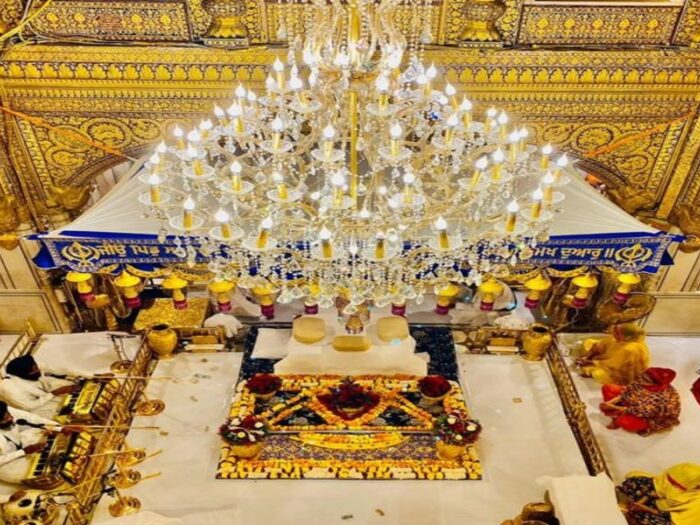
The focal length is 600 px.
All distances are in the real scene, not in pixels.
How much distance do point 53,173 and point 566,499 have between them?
602 centimetres

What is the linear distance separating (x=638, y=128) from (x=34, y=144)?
6.28 metres

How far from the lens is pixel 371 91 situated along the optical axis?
3574 millimetres

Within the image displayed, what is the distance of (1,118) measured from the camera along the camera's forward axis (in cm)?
609

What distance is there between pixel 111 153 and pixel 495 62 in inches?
158

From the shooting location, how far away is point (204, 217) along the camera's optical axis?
12.0 feet

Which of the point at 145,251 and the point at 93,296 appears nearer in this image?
the point at 145,251

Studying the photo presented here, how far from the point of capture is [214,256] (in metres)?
4.03

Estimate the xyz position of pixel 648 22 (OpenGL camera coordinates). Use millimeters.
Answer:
(2903, 2332, -5738)

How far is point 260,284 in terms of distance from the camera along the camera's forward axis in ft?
14.1

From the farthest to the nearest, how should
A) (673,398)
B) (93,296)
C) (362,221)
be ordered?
(93,296), (673,398), (362,221)

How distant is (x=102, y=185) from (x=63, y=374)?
3794 millimetres

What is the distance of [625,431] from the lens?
6.12 meters

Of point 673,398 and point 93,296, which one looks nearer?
point 673,398

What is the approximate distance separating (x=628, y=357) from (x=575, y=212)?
220cm

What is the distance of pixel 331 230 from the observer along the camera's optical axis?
344cm

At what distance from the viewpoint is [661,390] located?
6.06 meters

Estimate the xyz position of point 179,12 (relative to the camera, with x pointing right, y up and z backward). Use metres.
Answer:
(-1.61, 2.37, -5.74)

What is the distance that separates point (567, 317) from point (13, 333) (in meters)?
7.25

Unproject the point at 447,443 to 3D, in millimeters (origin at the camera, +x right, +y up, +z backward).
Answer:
(919, -1702, -5607)

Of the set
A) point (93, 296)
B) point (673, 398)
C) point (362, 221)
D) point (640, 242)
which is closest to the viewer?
point (362, 221)

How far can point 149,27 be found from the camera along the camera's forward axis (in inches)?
229

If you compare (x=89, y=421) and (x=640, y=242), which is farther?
(x=89, y=421)
